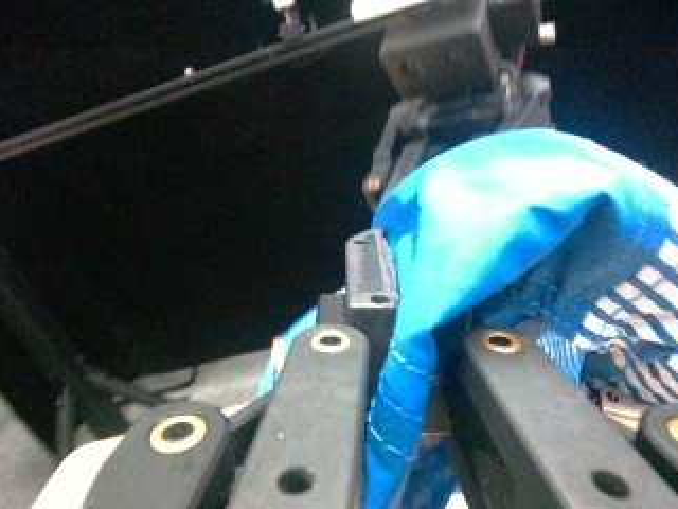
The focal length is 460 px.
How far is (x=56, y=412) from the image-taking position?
141.8cm

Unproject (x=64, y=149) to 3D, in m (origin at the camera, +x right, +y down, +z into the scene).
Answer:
(-0.740, -0.283, 1.245)

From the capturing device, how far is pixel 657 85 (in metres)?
1.12

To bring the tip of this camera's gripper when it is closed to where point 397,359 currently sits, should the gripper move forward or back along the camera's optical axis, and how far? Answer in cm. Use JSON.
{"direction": "back", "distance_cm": 3.8}

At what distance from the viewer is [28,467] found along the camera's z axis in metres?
1.63

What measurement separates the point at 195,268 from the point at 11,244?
0.53 metres

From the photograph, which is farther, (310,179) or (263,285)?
(263,285)

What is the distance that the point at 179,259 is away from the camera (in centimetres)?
141.9

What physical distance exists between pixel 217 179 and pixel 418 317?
127.8 cm

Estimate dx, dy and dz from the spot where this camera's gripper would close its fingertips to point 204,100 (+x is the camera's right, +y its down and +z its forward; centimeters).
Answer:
(-35.1, -39.7, 105.4)

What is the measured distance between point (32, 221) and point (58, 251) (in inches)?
4.29

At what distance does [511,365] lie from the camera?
0.07 meters

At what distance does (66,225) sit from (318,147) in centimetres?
78.5

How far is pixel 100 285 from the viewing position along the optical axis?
145.9 centimetres

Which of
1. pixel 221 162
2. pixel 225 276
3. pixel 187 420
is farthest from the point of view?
pixel 225 276

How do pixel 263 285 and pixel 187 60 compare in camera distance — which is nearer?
pixel 187 60

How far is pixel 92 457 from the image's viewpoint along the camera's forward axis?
588mm

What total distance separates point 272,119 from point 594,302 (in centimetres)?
117.8

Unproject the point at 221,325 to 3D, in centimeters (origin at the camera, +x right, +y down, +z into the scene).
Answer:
(-39.3, 23.8, 154.6)

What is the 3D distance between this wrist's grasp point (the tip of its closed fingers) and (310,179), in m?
1.18

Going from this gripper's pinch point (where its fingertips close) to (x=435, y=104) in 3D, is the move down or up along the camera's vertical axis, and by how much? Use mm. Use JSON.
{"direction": "up", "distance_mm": 79}

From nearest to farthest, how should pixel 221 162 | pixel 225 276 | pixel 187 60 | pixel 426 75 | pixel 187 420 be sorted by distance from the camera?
pixel 187 420 → pixel 426 75 → pixel 187 60 → pixel 221 162 → pixel 225 276

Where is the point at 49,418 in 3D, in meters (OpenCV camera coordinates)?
(-0.880, 0.500, 1.402)

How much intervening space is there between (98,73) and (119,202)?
0.35 meters

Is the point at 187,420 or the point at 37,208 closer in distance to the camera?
the point at 187,420

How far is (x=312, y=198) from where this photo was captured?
1298mm

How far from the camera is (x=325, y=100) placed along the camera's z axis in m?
1.16
